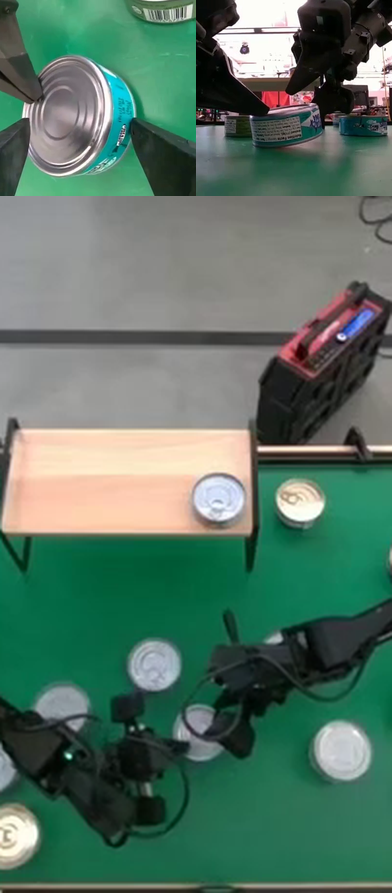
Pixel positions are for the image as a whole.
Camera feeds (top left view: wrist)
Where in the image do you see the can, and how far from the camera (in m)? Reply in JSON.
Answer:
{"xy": [74, 131], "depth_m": 0.108}

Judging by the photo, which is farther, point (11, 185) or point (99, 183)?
point (99, 183)

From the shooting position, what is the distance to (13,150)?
0.073m

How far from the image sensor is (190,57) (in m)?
0.129

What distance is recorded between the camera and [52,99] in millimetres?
121

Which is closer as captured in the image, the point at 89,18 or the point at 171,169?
the point at 171,169

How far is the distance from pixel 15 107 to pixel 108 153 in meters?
0.130

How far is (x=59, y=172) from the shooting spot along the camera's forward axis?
10.7 centimetres

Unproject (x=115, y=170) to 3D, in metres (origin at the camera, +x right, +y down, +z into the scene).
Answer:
(0.013, 0.054, 0.137)

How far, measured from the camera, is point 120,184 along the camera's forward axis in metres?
0.134

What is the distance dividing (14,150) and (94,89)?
0.056 m

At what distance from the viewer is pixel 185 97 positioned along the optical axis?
127 millimetres

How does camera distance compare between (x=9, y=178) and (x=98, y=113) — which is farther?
(x=98, y=113)

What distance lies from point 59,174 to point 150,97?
8.3cm

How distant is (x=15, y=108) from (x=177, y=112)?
0.158 metres

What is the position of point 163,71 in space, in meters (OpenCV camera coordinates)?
(0.046, -0.019, 0.135)

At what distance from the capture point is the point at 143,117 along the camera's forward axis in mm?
135

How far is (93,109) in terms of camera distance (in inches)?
4.13
